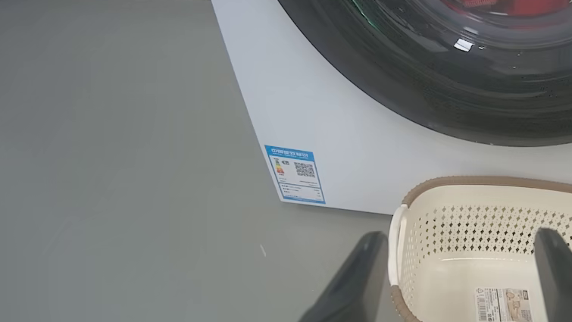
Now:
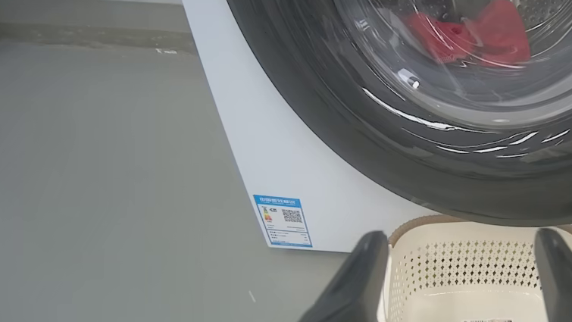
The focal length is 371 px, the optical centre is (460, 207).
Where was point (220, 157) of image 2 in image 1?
[233, 108]
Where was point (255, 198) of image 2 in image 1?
[267, 148]
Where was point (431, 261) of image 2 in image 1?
[447, 225]
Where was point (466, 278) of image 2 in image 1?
[482, 244]
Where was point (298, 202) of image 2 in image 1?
[311, 156]
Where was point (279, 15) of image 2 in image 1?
out of view
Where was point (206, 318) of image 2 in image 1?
[216, 270]
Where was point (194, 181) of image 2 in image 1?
[207, 131]
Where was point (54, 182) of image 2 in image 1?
[68, 126]
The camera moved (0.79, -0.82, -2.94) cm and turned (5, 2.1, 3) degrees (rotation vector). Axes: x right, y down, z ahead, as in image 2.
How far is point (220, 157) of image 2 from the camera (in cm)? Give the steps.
Same point in image 1: (233, 108)
Lens distortion: small
With the camera's turn undone = (233, 108) rotated by (-5, -2.1, -3) degrees = (214, 152)
Parallax in x = 214 - 220 = -6 px, too small to triangulate
Depth by eye ≈ 79.7 cm
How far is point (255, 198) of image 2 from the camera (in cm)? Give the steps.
Same point in image 1: (267, 148)
Lens distortion: small
With the camera's turn undone = (267, 148) rotated by (-5, -2.1, -3) degrees = (249, 191)
Parallax in y = 191 - 198 = -7 px, too small to triangulate
Depth by eye ≈ 53.6 cm
